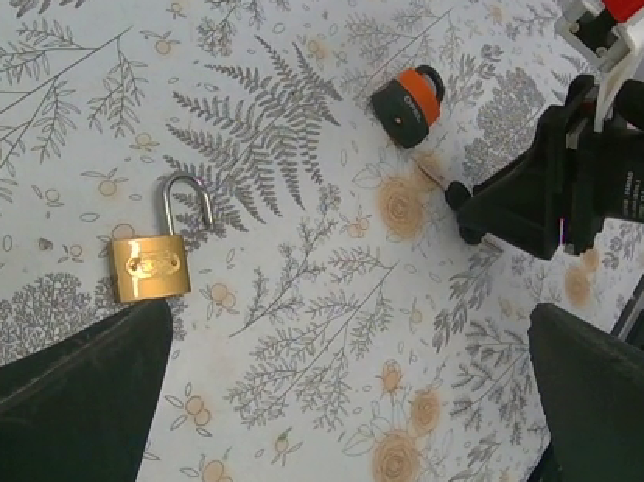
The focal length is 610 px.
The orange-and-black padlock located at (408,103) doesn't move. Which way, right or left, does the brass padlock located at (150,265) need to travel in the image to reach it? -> right
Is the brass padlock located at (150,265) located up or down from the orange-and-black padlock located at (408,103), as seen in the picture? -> down
